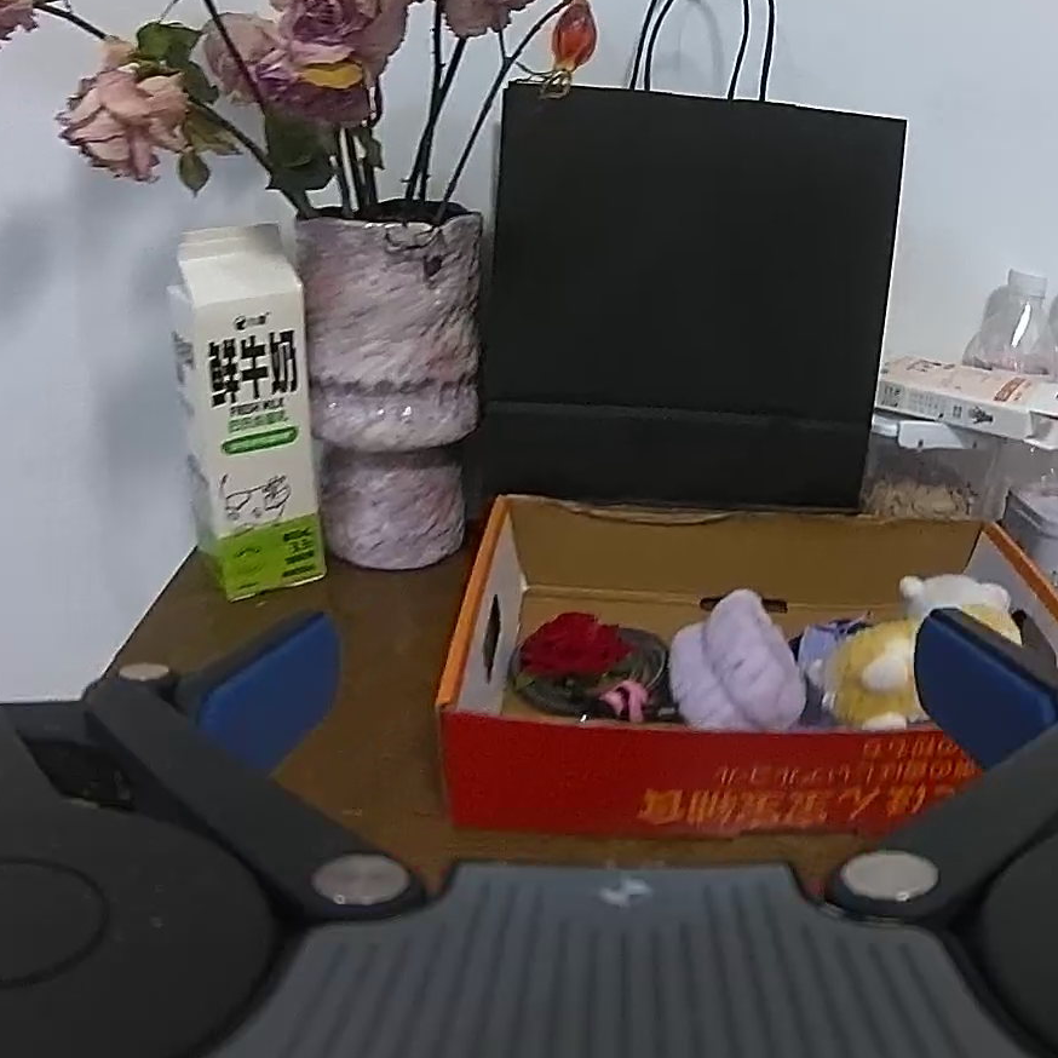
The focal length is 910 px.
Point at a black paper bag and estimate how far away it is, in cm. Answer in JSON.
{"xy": [695, 303], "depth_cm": 56.7}
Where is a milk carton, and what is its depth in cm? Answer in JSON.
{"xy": [249, 412], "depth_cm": 52.1}
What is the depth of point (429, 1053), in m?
0.042
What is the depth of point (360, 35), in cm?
42.2
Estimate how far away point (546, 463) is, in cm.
58.9
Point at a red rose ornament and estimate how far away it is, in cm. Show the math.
Pixel: (580, 648)
Opposite edges: (521, 646), (633, 646)
Apparent span = 633 − 521 = 112 px
Actual span ≈ 6.3 cm
Distance = focal length × actual span / apparent span = 910 × 6.3 / 112 = 51.2 cm
